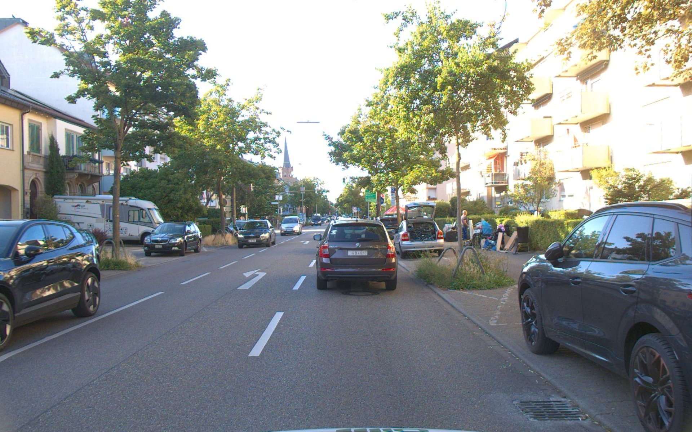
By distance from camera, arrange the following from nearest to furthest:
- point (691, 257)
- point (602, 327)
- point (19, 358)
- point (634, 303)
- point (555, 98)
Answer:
point (691, 257) < point (634, 303) < point (602, 327) < point (19, 358) < point (555, 98)

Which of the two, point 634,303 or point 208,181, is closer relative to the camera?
point 634,303

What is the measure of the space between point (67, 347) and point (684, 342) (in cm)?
658

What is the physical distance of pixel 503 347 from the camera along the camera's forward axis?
702 cm

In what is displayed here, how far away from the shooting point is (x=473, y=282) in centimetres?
1279

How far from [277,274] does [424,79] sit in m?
6.36

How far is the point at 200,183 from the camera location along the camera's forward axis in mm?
32984

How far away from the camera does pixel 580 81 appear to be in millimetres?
34826

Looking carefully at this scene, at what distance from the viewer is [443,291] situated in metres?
12.2

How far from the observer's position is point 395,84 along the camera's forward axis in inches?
548

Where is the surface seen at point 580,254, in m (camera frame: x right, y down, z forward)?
(2.18, 0.38, 5.54)

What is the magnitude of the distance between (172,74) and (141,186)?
24.5 m

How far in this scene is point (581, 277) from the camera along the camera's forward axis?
206 inches

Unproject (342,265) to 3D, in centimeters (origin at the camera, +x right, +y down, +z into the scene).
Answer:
(-18, 100, 1142)

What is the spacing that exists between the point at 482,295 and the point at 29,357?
779 centimetres

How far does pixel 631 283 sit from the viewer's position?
4330 millimetres

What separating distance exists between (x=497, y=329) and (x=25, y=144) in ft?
112

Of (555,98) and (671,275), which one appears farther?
(555,98)

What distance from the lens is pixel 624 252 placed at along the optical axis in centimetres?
479

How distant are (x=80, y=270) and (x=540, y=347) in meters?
6.86

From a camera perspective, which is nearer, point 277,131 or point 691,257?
point 691,257

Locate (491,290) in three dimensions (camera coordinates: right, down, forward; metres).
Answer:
(2.90, 1.54, 12.03)

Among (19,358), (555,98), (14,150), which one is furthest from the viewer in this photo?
(555,98)
